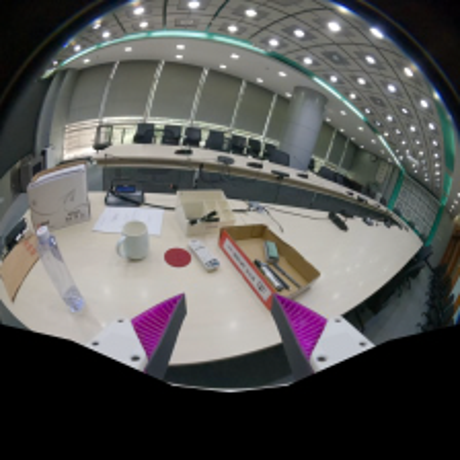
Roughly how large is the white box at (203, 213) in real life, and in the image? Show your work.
True size ≈ 23.9 cm
Edges: (177, 213), (233, 213)
Size in pixels = 233 − 177 = 56 px
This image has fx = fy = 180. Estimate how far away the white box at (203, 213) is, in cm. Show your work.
Depth = focal length × true size / size in pixels = 180 × 23.9 / 56 = 76.8 cm
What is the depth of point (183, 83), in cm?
353.0
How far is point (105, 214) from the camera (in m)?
0.643
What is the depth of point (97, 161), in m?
1.375
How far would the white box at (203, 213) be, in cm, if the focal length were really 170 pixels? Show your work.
Depth = focal length × true size / size in pixels = 170 × 23.9 / 56 = 72.6 cm
